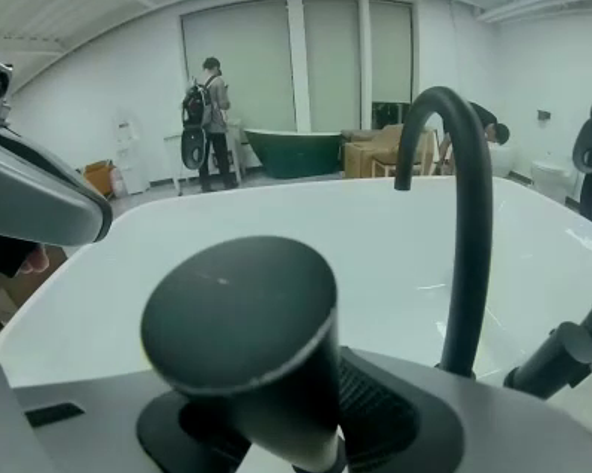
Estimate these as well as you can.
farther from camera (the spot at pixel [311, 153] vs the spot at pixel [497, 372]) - The spot at pixel [311, 153].
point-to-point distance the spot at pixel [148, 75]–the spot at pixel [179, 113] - 84 cm.
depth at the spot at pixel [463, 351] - 12 cm.
